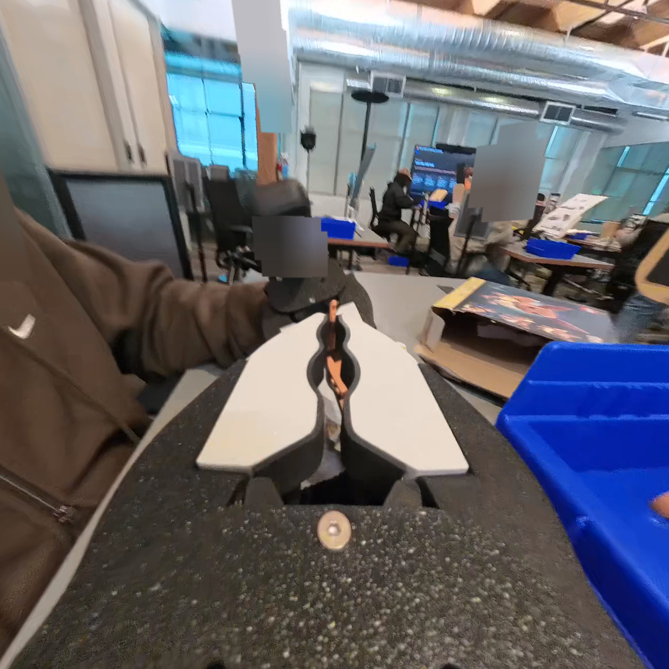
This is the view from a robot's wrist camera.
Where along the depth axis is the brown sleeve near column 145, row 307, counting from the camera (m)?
0.390
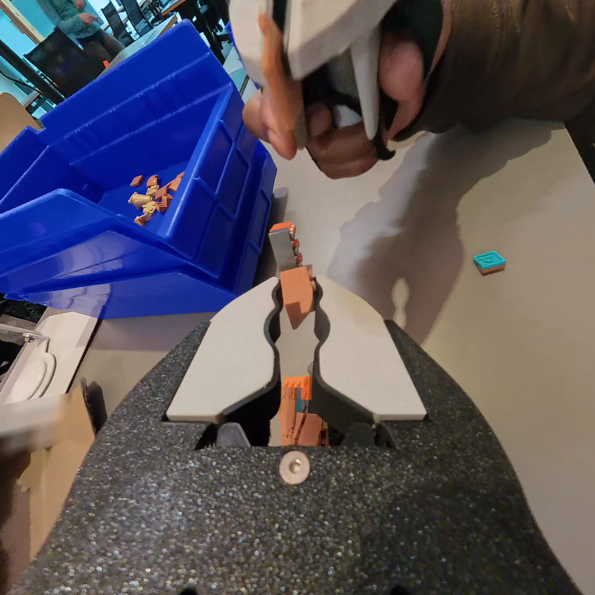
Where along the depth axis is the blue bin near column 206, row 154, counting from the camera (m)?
0.207
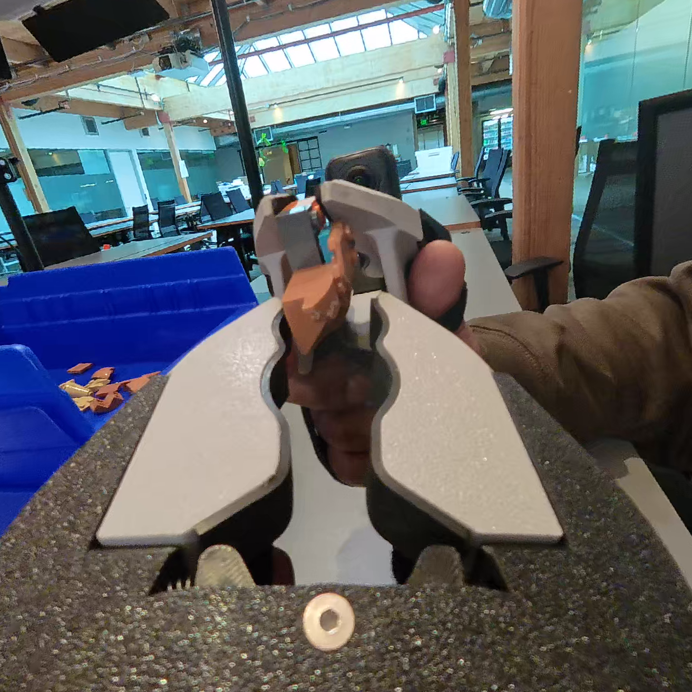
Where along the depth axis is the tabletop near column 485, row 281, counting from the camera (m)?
0.982
